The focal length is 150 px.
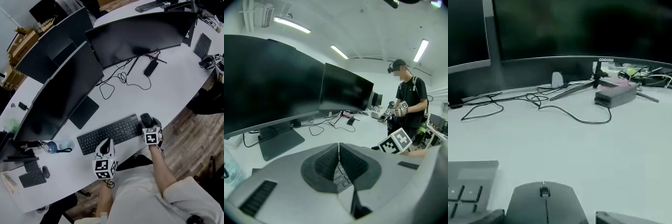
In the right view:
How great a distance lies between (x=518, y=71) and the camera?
492mm

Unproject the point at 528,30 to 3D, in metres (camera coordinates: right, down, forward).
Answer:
(-0.084, -0.226, 0.386)

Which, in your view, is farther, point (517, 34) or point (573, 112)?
point (517, 34)

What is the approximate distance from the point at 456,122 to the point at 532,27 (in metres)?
0.31

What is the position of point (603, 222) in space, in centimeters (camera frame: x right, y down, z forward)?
(3.2, 7.5, 8.1)

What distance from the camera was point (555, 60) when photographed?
17.02 inches

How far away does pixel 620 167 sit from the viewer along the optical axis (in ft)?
0.56

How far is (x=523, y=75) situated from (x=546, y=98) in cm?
14.5

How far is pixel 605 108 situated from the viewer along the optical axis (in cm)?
35.6

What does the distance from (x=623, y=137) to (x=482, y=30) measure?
393 millimetres

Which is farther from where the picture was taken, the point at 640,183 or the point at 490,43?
the point at 490,43

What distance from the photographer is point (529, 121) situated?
0.29 metres

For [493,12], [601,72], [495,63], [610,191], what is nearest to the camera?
[610,191]

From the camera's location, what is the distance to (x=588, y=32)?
39.9 cm

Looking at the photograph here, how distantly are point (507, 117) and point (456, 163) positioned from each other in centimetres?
18.1

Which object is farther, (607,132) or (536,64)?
(536,64)

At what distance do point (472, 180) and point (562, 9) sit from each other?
1.415 ft

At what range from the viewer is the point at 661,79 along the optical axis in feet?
2.05

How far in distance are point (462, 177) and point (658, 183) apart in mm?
219

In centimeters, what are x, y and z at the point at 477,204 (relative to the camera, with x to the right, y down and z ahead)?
(-6.9, 7.5, 9.5)

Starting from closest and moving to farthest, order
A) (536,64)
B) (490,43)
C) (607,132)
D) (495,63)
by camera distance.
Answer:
(607,132)
(490,43)
(495,63)
(536,64)

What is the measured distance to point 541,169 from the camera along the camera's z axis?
0.17m

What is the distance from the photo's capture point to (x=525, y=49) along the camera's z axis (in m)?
0.41
